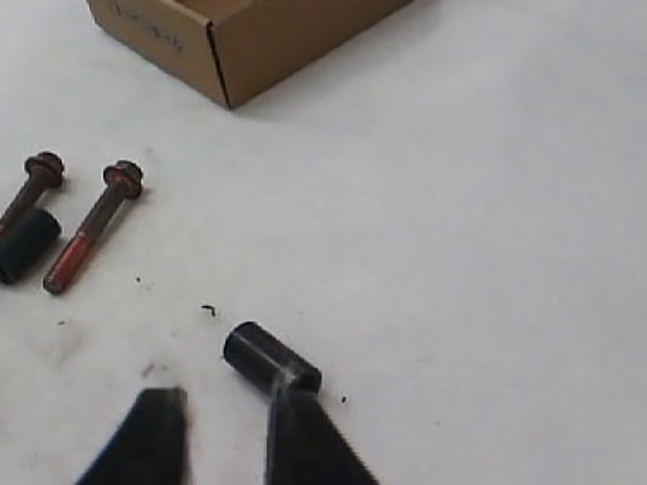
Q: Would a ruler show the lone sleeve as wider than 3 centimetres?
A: no
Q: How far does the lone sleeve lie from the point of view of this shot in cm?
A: 28.7
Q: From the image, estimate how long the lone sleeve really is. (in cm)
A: 3.7
